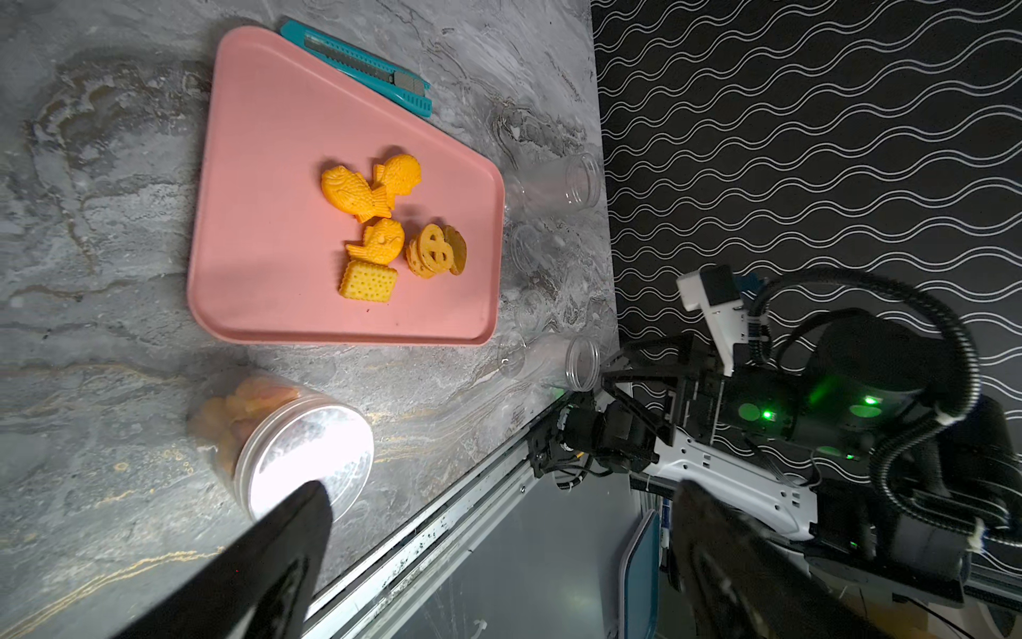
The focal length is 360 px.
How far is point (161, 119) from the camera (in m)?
0.231
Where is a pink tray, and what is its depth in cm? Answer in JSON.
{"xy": [261, 166], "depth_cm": 27.1}
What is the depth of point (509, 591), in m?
0.491
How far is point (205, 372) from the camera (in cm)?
24.9
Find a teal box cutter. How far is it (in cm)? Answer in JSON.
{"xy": [359, 61], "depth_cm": 32.2}
